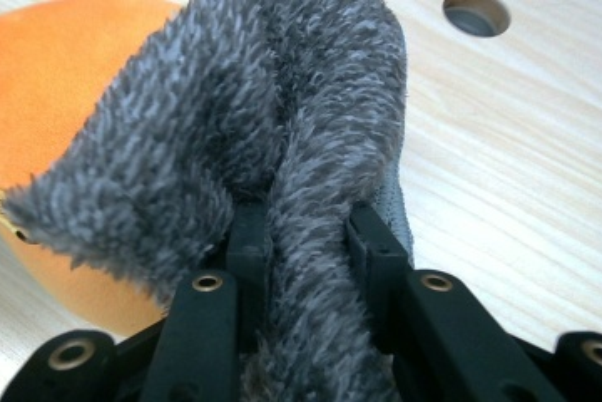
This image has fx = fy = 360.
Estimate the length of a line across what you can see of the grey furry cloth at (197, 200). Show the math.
Real size ≈ 11.1 cm
Endpoints: (7, 200), (402, 200)
Size in the image = 402 - 7 = 395 px
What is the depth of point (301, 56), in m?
0.108
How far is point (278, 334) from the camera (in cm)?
7.9
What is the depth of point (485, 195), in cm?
21.0
